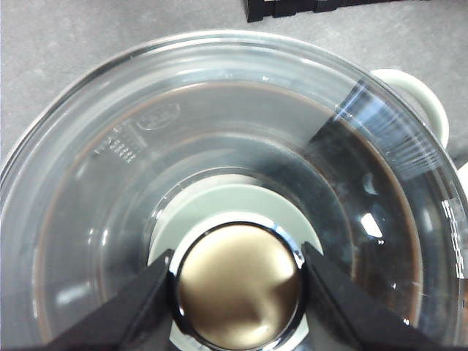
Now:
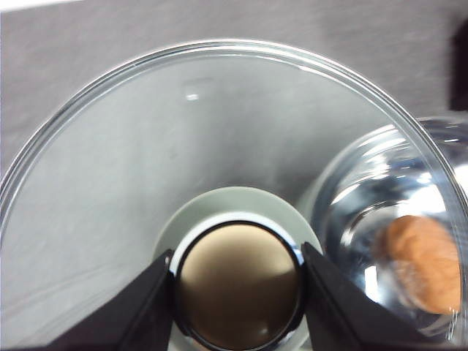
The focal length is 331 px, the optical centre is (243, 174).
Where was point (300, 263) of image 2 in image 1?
on the gripper
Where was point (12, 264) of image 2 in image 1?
out of view
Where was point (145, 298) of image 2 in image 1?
on the gripper
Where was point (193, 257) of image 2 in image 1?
moved
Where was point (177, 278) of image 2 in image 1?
on the gripper
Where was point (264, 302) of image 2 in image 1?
moved
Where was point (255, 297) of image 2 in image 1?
moved
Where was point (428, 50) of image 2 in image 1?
out of view
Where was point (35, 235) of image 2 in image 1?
out of view
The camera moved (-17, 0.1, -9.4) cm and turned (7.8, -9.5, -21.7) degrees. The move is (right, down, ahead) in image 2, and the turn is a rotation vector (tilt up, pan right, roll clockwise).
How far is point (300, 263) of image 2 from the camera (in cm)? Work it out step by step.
Match in image 1: it moves with the camera, so can't triangulate
Estimated depth ≈ 11.1 cm
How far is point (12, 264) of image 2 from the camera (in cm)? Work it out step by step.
Match in image 1: out of view, so can't triangulate
Estimated depth ≈ 40.1 cm
